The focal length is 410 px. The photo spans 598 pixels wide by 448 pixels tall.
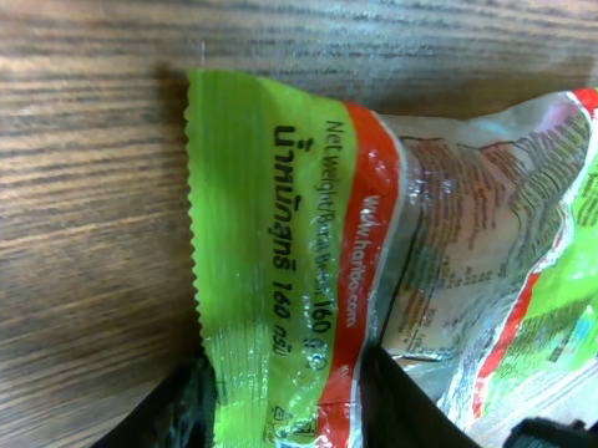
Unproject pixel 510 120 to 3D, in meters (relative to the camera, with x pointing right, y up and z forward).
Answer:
(0.057, 0.028, 0.111)

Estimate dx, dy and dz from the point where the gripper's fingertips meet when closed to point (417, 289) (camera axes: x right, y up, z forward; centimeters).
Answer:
(3.1, 1.9, 0.1)

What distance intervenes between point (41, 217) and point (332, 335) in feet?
0.198

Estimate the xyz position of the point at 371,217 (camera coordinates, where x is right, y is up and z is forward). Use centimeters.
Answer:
(1.4, 0.1, 8.1)

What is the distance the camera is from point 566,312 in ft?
0.489

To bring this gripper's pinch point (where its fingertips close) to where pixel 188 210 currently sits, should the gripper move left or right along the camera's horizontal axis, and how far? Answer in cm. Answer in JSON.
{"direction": "left", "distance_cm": 1.8}

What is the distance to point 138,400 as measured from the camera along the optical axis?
91mm

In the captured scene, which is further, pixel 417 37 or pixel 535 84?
pixel 535 84

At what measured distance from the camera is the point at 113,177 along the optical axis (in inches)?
2.67

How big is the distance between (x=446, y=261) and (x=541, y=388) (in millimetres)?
239

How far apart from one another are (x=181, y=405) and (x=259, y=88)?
55mm

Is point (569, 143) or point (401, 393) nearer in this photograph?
point (401, 393)

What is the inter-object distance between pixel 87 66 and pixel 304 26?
0.039 m

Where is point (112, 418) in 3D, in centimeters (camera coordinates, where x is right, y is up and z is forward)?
(-4.2, -4.4, 8.9)

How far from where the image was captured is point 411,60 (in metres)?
0.093

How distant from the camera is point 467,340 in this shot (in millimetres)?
115

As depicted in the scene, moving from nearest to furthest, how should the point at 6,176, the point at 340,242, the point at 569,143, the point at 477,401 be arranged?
the point at 6,176
the point at 340,242
the point at 569,143
the point at 477,401

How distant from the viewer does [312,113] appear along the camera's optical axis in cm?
7.0

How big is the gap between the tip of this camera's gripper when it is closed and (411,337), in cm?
3.3

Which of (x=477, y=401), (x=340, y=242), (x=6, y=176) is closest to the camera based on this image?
(x=6, y=176)

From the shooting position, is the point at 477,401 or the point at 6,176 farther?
the point at 477,401

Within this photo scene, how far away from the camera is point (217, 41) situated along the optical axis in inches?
2.68

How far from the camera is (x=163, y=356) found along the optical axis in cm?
8.9

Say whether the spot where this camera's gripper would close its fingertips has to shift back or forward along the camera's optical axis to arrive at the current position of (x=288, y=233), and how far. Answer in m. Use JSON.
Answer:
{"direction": "back", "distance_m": 0.018}

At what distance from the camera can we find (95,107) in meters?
0.062

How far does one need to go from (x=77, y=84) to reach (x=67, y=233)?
0.081ft

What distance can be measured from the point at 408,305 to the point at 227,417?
4.9cm
